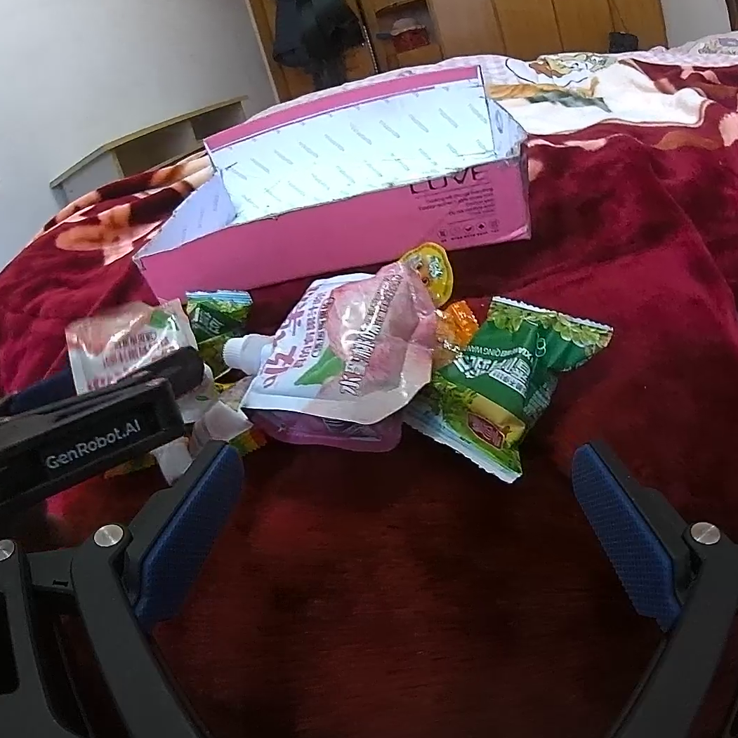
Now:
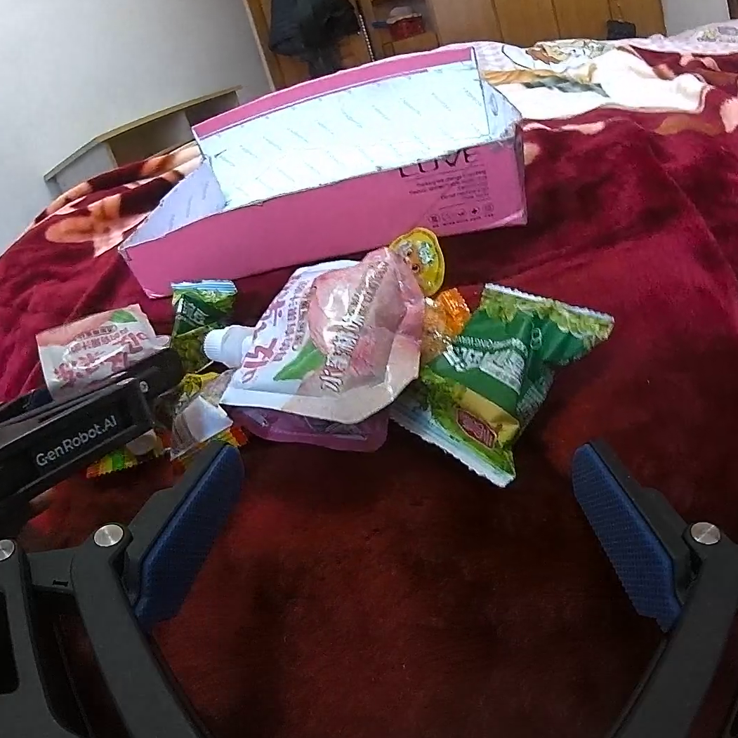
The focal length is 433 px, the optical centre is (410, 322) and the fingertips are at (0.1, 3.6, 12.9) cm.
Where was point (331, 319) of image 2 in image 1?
[349, 328]
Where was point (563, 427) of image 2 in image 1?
[565, 430]
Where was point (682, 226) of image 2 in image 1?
[679, 240]
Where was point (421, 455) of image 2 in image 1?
[433, 455]
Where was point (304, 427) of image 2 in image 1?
[322, 429]
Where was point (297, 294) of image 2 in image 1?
[315, 305]
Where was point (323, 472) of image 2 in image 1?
[340, 471]
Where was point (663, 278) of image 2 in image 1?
[660, 290]
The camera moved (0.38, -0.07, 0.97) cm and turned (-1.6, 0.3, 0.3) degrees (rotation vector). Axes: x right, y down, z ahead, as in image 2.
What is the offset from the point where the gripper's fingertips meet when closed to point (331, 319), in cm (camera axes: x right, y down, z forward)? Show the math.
Match in image 1: (349, 328)
Lens distortion: small
Without the rotation = (349, 328) rotated by (1.6, -0.3, -0.3) degrees = (347, 316)
Parallax in x = 347 - 331 = 16 px
Pixels from centre = 347 - 410 = -63 px
Depth = (focal length · move right - pixels from centre · move ahead) / parallax = (433 · 0.38 - (-63) · 0.97) / 16 = (164.54 - (-61.11)) / 16 = 225.65 / 16 = 14.1 cm
Right of the camera = (x - centre x) · depth / focal length = (331 - 410) · 14.1 / 433 = -2.6 cm
Down from the camera = (y - centre y) · depth / focal length = (319 - 322) · 14.1 / 433 = -0.1 cm
From the fingertips = (right, down, depth) - fingertips = (-2.6, -0.1, 14.1) - (0.1, 3.6, 12.9) = (-2.7, -3.7, 1.2) cm
If I closed now, would that point be between the fingertips? no
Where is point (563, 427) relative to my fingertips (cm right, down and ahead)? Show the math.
Match in image 1: (565, 430)
Lens distortion: too large to triangulate
Depth by eye ≈ 12.7 cm
Right of the camera ≈ 4.8 cm
Down from the camera ≈ 3.3 cm
From the fingertips = (right, down, depth) - fingertips = (4.8, 3.3, 12.7) - (0.1, 3.6, 12.9) = (4.7, -0.3, -0.2) cm
If I closed now, would that point be between the fingertips? maybe
